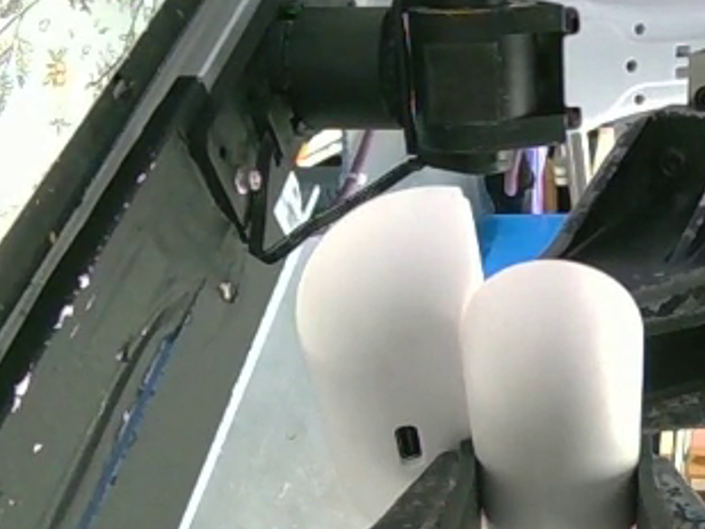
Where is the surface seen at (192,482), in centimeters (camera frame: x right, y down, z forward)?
(-7.1, 10.0, 46.7)

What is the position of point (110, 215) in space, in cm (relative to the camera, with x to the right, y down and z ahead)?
(-9.2, -1.8, 42.0)

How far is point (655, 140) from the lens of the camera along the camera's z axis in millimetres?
202

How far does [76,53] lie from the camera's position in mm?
399

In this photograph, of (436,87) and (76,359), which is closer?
(76,359)

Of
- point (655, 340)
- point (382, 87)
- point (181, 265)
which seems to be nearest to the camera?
point (655, 340)

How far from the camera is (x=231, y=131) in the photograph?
0.488 meters

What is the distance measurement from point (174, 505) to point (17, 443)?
10.5 centimetres

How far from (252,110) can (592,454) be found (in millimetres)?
403

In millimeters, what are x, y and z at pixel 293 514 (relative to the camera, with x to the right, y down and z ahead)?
(-32, 143, 570)

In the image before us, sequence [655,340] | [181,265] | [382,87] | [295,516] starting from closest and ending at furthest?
[655,340] < [181,265] < [382,87] < [295,516]

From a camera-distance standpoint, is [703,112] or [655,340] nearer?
[655,340]

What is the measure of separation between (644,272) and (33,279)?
0.273 metres

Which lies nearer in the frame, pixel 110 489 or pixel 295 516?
pixel 110 489

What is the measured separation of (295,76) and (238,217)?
82 mm

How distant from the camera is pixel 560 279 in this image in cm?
12.0

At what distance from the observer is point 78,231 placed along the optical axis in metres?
0.411

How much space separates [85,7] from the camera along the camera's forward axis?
15.97 inches

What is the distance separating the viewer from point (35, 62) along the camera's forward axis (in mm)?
378

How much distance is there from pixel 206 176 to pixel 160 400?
0.346 ft

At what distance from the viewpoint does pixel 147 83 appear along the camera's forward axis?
0.449m

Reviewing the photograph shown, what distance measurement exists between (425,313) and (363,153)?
0.532 metres

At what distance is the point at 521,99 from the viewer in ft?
1.558
